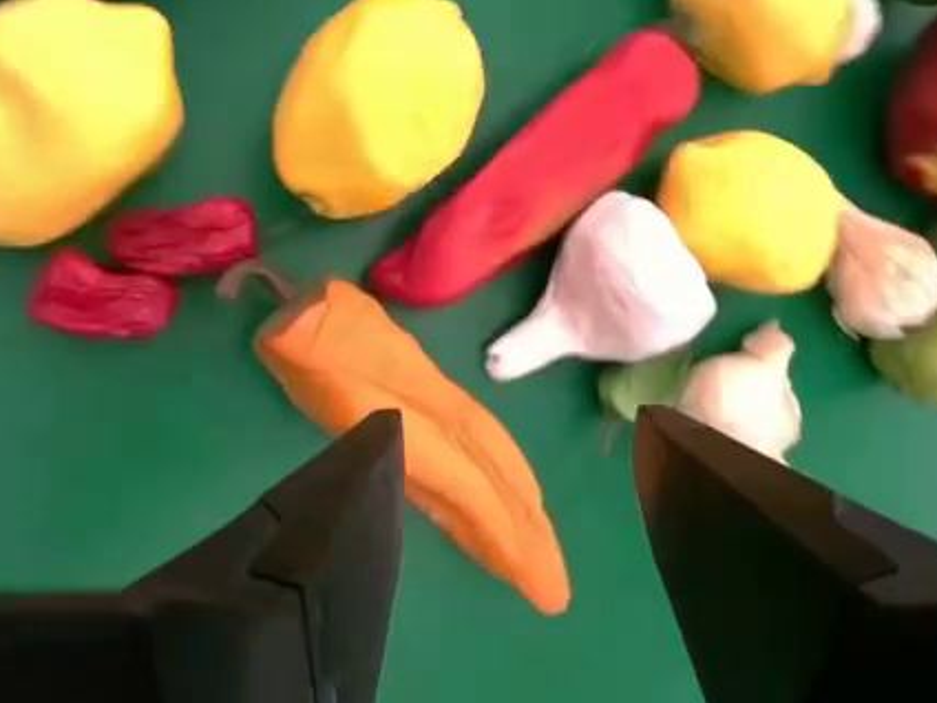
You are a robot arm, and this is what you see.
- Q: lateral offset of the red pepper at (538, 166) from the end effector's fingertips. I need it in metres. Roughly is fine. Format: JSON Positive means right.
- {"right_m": 0.02}
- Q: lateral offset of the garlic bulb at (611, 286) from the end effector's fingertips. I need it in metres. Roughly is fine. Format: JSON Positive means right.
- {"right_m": 0.04}
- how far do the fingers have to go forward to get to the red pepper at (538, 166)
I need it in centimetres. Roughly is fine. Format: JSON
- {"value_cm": 13}
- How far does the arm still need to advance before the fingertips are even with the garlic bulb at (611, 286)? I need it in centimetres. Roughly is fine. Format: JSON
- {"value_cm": 12}
